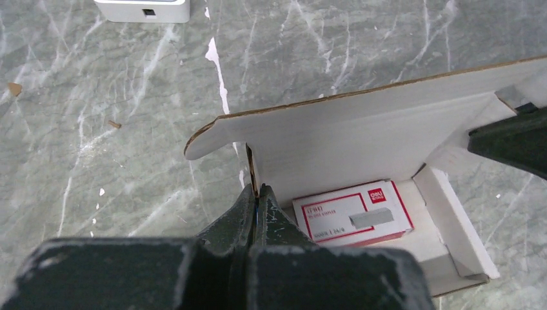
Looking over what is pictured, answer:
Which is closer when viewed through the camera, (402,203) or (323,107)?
(323,107)

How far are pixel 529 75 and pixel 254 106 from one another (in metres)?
0.165

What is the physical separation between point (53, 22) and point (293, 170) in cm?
22.7

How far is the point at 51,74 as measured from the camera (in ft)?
0.691

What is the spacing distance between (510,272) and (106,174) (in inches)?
12.91

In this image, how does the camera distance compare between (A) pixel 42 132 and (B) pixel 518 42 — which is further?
(B) pixel 518 42

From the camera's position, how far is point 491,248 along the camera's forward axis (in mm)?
228

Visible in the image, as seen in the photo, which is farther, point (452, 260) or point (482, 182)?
point (482, 182)

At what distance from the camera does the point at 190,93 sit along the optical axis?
0.726 feet

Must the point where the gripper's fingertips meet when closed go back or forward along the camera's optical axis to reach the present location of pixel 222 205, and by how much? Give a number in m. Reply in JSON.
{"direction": "forward", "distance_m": 0.059}

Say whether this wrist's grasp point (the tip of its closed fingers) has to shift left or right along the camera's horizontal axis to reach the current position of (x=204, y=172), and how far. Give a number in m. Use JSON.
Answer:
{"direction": "left", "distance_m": 0.045}

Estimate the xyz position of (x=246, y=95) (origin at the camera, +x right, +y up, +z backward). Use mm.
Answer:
(-22, 50, -226)

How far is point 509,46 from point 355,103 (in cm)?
27.0

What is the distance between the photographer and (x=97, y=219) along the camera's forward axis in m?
0.196

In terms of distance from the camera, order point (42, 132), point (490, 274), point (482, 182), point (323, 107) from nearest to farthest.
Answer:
point (323, 107) → point (490, 274) → point (42, 132) → point (482, 182)

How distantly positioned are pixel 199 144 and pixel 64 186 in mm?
154

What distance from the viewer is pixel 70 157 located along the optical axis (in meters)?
0.201

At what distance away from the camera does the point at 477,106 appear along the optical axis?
0.131 meters

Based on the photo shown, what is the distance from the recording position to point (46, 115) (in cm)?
20.5

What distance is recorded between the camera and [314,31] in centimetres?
24.5

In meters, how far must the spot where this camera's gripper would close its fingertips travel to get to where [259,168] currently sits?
0.016

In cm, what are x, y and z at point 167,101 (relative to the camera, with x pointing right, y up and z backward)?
(-8.3, 4.3, -21.8)

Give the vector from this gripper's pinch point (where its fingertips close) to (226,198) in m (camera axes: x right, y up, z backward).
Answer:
(-0.029, -0.014, -0.060)

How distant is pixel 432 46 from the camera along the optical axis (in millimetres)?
257

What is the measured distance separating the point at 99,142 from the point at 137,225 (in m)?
0.068

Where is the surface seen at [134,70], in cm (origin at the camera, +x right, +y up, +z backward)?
(-11.0, 6.9, -21.9)

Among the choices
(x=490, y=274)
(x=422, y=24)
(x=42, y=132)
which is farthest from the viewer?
(x=422, y=24)
